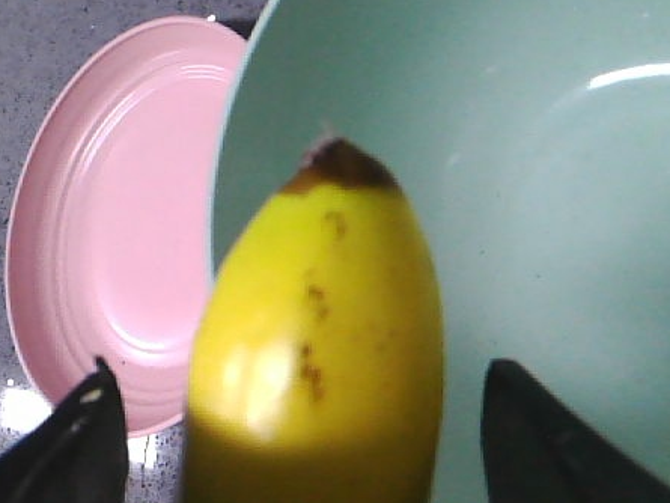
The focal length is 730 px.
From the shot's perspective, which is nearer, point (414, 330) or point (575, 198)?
point (414, 330)

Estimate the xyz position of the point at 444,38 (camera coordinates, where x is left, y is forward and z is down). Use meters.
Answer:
(-0.036, 0.240, -0.069)

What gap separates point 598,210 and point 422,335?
0.159 metres

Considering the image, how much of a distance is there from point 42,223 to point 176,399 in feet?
0.480

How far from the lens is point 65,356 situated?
1.249ft

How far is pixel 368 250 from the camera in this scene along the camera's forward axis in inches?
3.88

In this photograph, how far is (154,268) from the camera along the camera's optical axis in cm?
36.4

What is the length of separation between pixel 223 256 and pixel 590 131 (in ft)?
0.411

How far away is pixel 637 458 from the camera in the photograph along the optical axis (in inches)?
8.57

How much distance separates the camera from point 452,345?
0.254 metres

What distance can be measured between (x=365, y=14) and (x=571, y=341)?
0.121 meters

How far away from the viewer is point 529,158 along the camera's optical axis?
0.830ft

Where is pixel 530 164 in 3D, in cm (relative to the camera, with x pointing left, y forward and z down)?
(-6.6, 25.3, -2.9)

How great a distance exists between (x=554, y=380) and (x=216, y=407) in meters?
0.166

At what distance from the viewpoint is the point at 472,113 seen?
0.253m

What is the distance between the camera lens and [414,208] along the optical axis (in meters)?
0.255

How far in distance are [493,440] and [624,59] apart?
0.168m

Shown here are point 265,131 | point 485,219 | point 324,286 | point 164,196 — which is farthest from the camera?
point 164,196

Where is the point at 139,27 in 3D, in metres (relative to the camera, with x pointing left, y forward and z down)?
(0.099, 0.363, -0.113)

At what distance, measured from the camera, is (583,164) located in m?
0.245

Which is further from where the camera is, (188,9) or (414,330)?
(188,9)

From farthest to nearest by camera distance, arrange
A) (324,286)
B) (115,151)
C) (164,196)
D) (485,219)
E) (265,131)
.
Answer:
(115,151) > (164,196) > (485,219) > (265,131) > (324,286)
